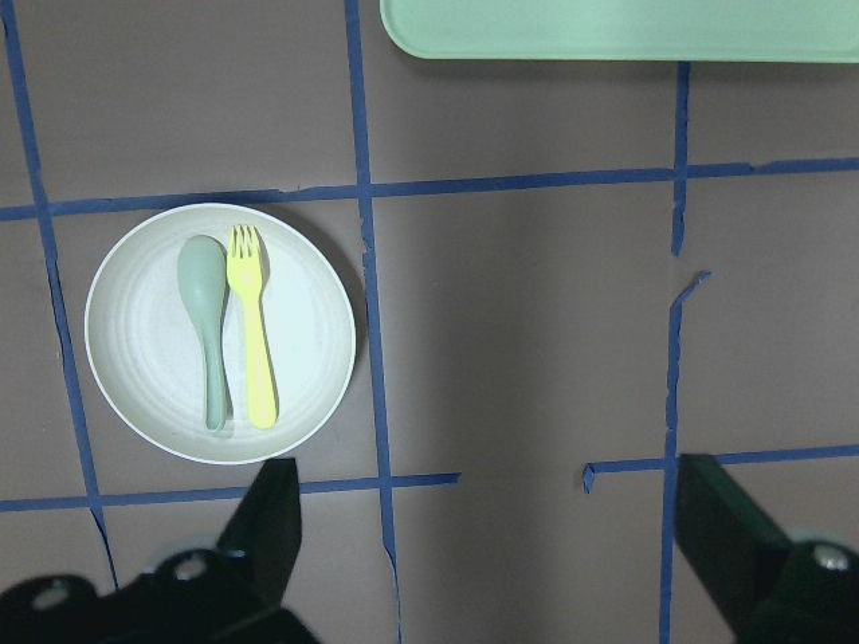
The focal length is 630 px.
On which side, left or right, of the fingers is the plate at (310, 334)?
left
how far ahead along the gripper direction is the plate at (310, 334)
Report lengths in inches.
12.7 inches
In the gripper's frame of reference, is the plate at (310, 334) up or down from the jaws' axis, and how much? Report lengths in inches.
1.6 inches down
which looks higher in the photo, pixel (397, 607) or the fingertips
the fingertips
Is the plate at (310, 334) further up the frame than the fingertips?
yes
